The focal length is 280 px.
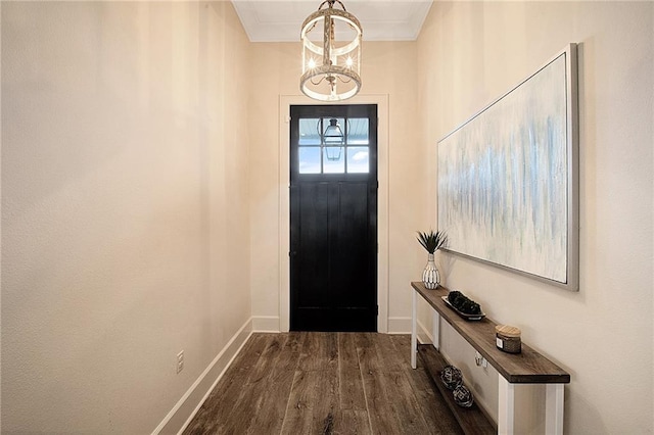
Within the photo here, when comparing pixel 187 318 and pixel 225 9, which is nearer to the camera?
pixel 187 318

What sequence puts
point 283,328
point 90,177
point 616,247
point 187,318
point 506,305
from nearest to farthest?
point 616,247 < point 90,177 < point 506,305 < point 187,318 < point 283,328

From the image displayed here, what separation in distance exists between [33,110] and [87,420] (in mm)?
1168

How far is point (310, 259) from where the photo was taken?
329 centimetres

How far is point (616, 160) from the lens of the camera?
3.05ft

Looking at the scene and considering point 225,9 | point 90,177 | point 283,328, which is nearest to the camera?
point 90,177

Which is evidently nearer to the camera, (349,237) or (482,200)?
(482,200)

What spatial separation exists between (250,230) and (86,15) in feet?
7.79

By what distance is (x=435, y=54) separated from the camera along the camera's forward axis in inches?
104

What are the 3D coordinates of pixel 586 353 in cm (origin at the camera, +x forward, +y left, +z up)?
(103, -95, -50)

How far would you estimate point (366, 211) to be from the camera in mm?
3264

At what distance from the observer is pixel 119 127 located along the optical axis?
1285mm

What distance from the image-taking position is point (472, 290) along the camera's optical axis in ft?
6.36

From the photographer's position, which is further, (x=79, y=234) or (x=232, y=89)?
(x=232, y=89)

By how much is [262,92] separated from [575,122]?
302cm

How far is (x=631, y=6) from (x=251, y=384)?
2.90 metres

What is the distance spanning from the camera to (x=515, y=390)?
1.40m

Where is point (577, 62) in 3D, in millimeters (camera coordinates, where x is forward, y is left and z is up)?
(1071, -955, 589)

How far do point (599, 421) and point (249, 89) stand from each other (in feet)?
12.1

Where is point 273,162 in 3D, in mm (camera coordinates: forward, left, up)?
(3299, 629, 641)

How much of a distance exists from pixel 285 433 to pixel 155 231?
146 centimetres

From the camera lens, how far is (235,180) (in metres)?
2.81

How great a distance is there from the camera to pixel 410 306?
127 inches
